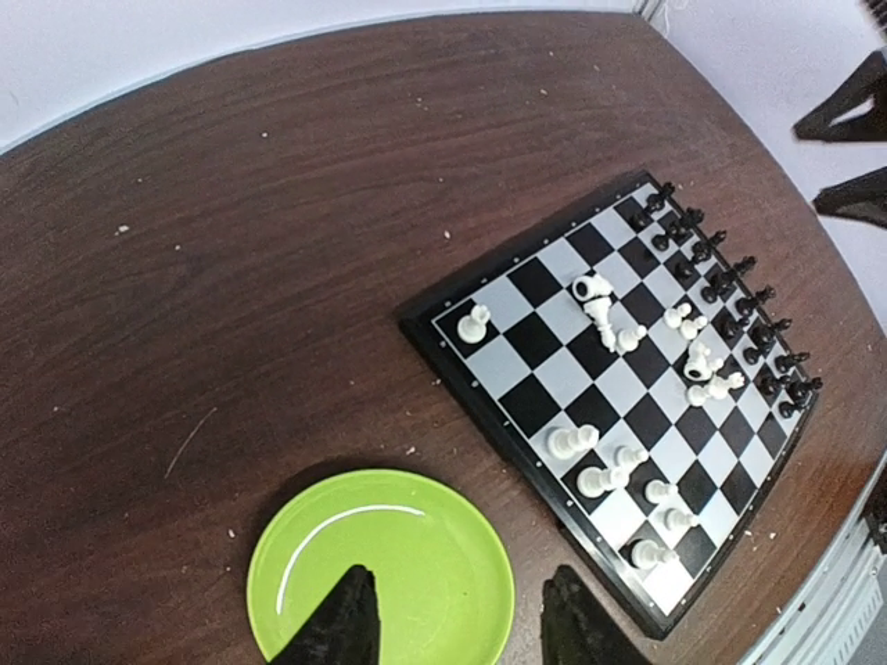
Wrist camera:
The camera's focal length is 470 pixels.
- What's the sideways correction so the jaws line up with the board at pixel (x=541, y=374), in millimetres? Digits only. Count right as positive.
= 52
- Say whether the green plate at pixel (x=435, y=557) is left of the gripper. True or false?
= True
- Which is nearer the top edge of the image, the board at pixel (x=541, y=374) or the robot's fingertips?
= The board at pixel (x=541, y=374)
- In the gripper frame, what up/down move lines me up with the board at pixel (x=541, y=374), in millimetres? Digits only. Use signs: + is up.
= -53
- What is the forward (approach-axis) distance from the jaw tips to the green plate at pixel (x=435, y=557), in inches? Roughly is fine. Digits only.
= 5
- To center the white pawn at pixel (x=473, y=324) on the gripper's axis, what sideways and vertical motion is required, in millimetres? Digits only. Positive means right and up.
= (7, -20)
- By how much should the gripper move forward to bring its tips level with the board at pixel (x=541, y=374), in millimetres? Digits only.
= 201
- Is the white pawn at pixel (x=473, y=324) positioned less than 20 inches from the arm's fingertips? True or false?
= True
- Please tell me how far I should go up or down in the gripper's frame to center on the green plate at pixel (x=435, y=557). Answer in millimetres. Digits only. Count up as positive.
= -132
